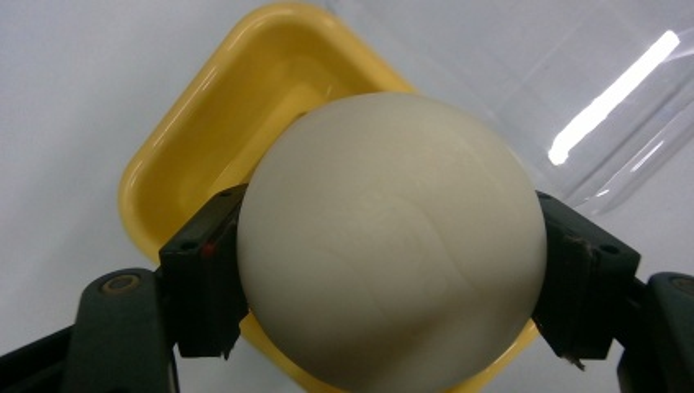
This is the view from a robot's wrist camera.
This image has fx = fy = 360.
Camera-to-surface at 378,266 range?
6.7 cm

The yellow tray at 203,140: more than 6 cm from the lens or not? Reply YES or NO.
YES

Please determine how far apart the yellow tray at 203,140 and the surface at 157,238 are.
3.6 cm

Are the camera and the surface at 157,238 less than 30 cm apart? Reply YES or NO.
YES

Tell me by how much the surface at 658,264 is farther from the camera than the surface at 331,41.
3.8 cm

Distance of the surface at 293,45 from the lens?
11.0 cm

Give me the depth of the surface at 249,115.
12.9 cm

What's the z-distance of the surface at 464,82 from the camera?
13.5 cm

